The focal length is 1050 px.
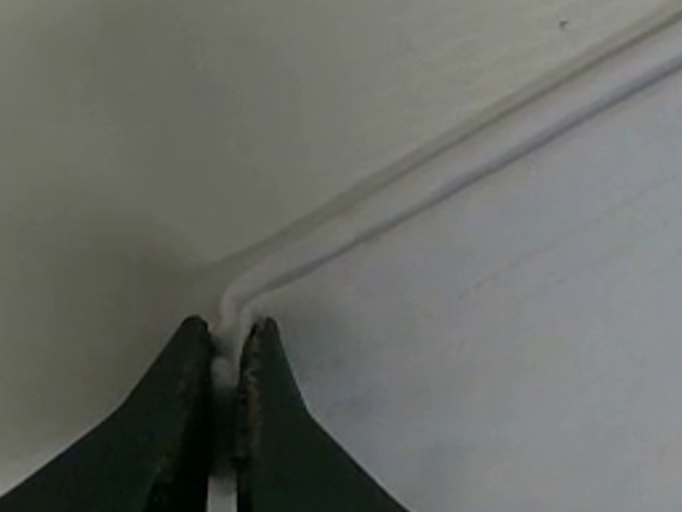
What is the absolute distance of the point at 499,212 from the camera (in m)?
0.158

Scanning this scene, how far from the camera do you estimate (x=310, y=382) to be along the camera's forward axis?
15.8 centimetres

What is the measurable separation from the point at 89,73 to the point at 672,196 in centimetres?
9.0

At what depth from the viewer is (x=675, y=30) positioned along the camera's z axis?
0.157 meters

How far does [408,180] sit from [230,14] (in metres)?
0.035

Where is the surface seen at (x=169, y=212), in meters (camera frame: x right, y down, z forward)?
(-0.024, -0.006, 0.145)

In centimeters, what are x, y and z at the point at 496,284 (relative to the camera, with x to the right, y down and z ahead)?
(2.3, 0.4, 16.1)

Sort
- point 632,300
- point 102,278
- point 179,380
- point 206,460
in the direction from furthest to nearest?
point 632,300, point 102,278, point 179,380, point 206,460

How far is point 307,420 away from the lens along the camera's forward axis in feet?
0.340

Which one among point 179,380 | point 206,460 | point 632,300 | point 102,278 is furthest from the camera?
point 632,300

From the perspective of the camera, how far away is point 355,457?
0.164 metres

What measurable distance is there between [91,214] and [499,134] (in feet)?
0.196

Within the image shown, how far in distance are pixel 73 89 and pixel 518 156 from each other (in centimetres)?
6.5

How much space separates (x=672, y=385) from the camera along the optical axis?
17.5 centimetres

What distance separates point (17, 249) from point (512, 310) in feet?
0.245

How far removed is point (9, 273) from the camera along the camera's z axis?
141 mm

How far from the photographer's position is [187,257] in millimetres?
147

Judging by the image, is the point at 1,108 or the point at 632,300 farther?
the point at 632,300

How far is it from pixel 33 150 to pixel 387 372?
62 millimetres

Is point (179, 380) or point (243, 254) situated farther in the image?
point (243, 254)

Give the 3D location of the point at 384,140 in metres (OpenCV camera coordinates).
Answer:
(0.006, -0.017, 0.150)

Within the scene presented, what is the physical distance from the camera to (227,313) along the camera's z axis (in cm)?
15.1

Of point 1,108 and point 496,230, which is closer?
point 1,108
